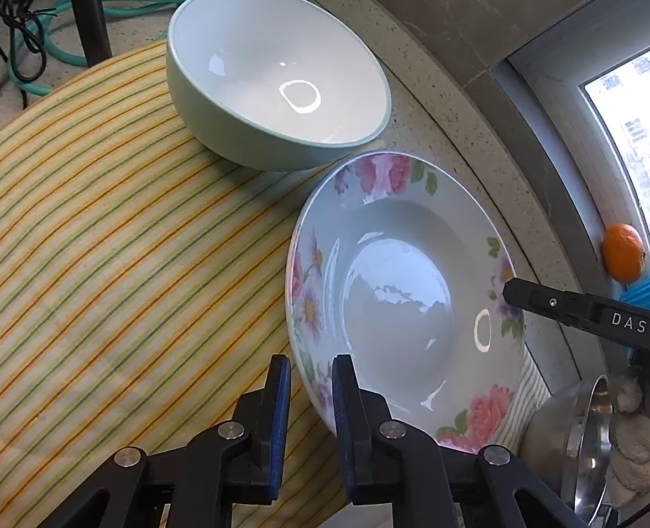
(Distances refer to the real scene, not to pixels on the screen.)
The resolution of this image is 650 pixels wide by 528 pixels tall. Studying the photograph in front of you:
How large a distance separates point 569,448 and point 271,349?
8.74 inches

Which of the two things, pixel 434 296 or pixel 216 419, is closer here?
pixel 216 419

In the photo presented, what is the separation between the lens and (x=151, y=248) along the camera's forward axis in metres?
0.136

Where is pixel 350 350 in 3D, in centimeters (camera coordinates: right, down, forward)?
(1.3, 4.3, 16.7)

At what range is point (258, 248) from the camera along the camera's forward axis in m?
0.161

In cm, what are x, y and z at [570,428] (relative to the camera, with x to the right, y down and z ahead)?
(18.3, 11.8, 18.0)

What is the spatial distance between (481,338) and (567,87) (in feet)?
1.162

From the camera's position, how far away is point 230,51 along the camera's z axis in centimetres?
14.1

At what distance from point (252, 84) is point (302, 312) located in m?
0.116

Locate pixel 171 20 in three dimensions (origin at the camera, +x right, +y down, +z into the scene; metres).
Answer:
(-0.060, -0.100, 0.101)

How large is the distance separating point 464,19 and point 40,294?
0.389 meters

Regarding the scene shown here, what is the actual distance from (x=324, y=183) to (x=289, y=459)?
0.129 meters

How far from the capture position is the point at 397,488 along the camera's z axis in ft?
0.200

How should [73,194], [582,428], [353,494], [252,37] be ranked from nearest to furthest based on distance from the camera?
1. [353,494]
2. [73,194]
3. [252,37]
4. [582,428]

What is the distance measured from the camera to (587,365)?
0.378m

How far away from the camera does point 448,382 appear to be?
190 mm

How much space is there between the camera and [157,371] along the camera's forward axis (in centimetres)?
12.5

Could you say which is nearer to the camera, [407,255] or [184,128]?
[184,128]

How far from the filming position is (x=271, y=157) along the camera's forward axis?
129 millimetres

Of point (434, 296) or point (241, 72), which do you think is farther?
point (434, 296)

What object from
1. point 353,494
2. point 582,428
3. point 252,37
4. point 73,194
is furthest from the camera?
point 582,428

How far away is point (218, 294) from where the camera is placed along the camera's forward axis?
5.75 inches

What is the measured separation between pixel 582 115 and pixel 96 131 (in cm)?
49.6
